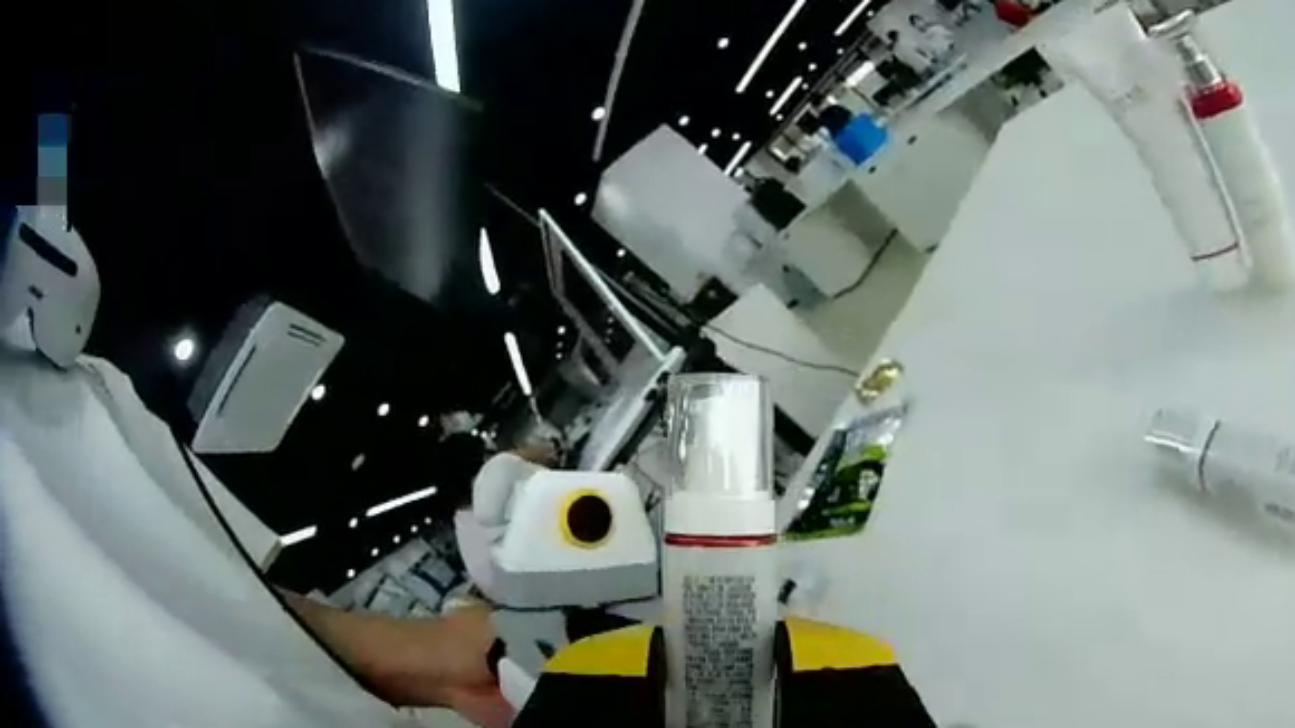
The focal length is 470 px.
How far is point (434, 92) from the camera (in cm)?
33.5
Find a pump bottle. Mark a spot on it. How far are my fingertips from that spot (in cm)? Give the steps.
Where the fingertips would meet: pixel (757, 612), depth ≈ 12.8 cm
Pump bottle: pixel (720, 597), depth ≈ 10.0 cm
Ahead = object depth - fingertip depth = 10.0 - 12.8 = -2.8 cm
Right of the fingertips ≈ -1.1 cm
Down from the fingertips ≈ -1.6 cm
Total distance = √(ahead² + right² + down²) = √((-2.8)² + (-1.1)² + (-1.6)²) = 3.4 cm
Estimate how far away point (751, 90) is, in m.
4.840
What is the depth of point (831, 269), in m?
3.641
